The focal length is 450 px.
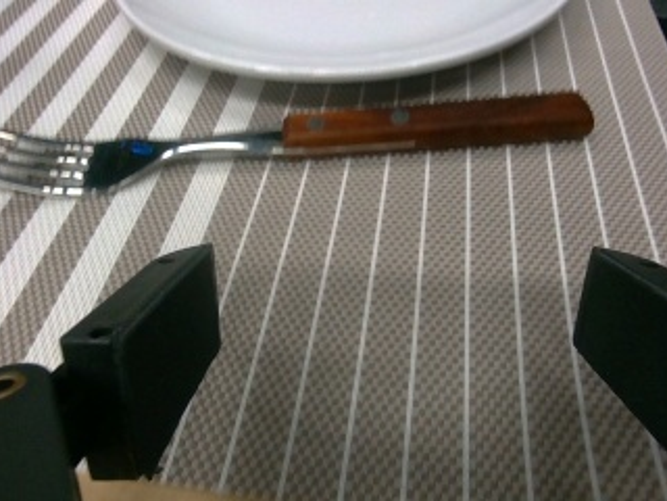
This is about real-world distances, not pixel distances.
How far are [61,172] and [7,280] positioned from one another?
4.0 centimetres

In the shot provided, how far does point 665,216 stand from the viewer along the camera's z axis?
0.126 meters

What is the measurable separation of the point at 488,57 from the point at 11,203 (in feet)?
0.573

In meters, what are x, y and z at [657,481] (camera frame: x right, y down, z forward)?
(0.067, 0.048, 0.091)

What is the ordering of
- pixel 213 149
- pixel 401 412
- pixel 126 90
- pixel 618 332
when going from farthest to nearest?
pixel 126 90, pixel 213 149, pixel 401 412, pixel 618 332

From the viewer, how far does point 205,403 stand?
0.107 metres

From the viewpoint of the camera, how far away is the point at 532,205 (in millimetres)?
132

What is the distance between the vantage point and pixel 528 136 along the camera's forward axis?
142mm

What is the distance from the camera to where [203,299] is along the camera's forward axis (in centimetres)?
8.7

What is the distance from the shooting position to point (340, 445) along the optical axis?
0.327 ft

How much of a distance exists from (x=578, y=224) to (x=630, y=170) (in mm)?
30

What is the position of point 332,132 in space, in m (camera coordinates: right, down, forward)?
(0.000, -0.037, 0.141)

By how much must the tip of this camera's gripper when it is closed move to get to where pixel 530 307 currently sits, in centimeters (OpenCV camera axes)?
(3.7, 0.8, 0.2)

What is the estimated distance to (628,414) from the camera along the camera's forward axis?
0.098 m

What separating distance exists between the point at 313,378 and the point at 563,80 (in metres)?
0.140

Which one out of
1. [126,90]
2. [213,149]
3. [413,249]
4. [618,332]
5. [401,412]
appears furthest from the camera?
[126,90]

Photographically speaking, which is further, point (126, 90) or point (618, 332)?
point (126, 90)

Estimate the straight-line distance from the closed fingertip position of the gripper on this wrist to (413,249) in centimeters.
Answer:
1.8

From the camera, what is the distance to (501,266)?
12.1 centimetres

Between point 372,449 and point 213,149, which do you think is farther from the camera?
point 213,149

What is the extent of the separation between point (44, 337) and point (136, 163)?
2.32 inches

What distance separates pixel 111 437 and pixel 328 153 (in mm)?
103

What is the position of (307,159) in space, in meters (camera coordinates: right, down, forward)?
(-0.008, -0.030, 0.148)

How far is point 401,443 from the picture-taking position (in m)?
0.099

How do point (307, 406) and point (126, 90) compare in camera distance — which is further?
point (126, 90)

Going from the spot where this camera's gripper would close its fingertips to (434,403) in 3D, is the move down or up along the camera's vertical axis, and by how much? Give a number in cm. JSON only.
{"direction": "down", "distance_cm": 2.9}

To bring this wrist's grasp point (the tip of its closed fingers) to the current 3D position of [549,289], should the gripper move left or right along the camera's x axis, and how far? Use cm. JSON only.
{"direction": "right", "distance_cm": 4.3}
